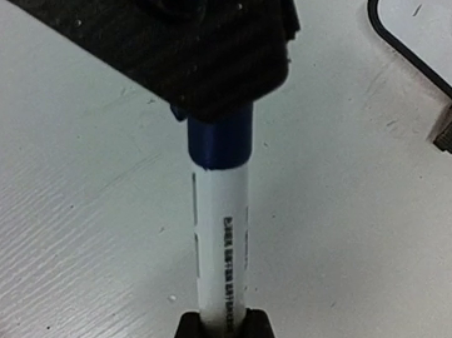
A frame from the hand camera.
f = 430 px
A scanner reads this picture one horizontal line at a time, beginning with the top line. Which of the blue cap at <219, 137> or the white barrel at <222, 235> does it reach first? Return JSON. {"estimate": "the blue cap"}
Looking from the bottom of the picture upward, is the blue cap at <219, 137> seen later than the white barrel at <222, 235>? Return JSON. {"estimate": "yes"}
